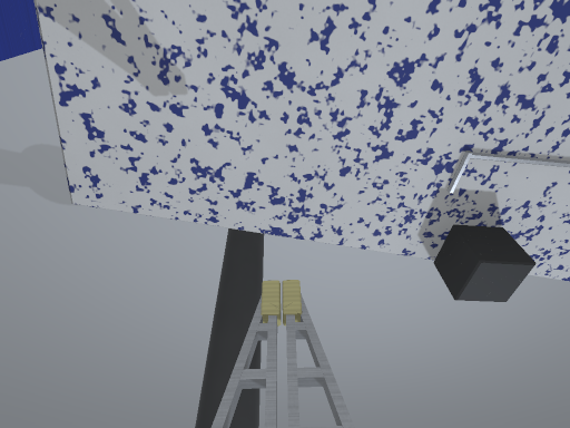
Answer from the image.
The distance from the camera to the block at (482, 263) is 17.5 cm.
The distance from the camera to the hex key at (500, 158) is 17.1 cm.
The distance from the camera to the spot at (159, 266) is 104.8 cm.
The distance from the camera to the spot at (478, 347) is 140.0 cm.
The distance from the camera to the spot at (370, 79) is 14.8 cm.
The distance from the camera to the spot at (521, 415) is 184.1 cm.
